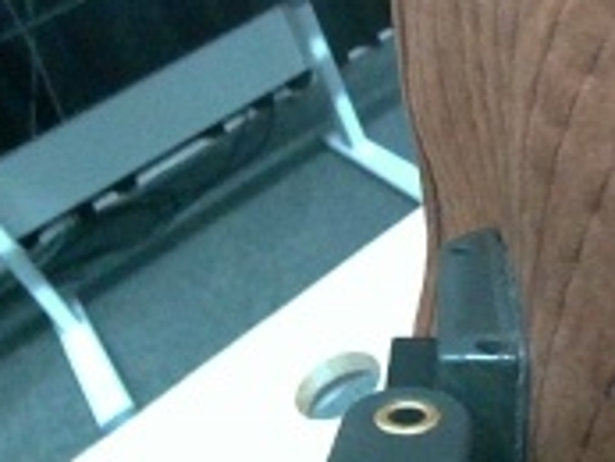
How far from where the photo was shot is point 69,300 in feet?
5.872

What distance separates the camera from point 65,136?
1656 millimetres

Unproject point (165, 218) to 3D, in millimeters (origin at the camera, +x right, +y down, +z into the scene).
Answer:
(-345, -29, 2034)

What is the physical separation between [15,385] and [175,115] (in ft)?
2.116

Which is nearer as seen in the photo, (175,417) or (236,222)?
(175,417)

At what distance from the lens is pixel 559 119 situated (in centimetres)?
7.8

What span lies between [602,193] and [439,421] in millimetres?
27

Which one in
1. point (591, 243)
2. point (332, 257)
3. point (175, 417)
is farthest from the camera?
point (332, 257)

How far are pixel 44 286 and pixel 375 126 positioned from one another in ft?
2.772

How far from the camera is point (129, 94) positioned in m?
1.683

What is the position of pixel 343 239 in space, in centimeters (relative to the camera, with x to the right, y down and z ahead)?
(7.9, 1.9, 163.5)

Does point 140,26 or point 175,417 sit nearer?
point 175,417

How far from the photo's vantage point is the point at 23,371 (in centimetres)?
170.9

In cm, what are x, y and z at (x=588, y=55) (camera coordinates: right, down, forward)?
(2.8, -1.8, 7.4)

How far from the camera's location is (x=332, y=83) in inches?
69.20

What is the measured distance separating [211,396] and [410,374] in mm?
372

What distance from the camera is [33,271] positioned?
1.646m

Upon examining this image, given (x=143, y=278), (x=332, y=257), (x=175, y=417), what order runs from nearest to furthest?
(x=175, y=417), (x=332, y=257), (x=143, y=278)

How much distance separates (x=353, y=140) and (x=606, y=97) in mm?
1770

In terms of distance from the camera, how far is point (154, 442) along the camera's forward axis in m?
0.441

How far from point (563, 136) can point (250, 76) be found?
67.97 inches

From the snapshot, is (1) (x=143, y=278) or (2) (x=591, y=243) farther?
(1) (x=143, y=278)

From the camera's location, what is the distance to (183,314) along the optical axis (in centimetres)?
165.3
